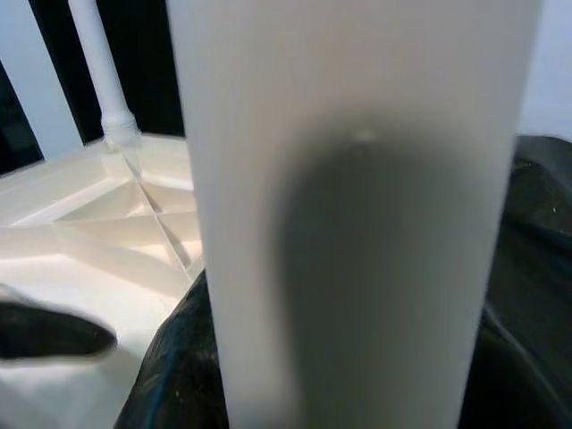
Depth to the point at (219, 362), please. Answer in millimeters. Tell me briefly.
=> From where the picture was taken, the point at (219, 362) is about 59 millimeters away.
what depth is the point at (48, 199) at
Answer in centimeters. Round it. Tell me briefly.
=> Seen from the camera, the point at (48, 199) lies at a depth of 43 centimeters.
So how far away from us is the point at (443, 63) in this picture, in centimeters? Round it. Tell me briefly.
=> The range from the camera to the point at (443, 63) is 4 centimeters.
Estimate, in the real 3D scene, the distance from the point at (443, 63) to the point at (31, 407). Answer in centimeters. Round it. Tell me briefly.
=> The 3D distance between the point at (443, 63) and the point at (31, 407) comes to 27 centimeters.
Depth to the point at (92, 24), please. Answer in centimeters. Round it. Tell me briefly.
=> Relative to the camera, the point at (92, 24) sits at a depth of 45 centimeters.
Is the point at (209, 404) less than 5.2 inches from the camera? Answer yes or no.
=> Yes.
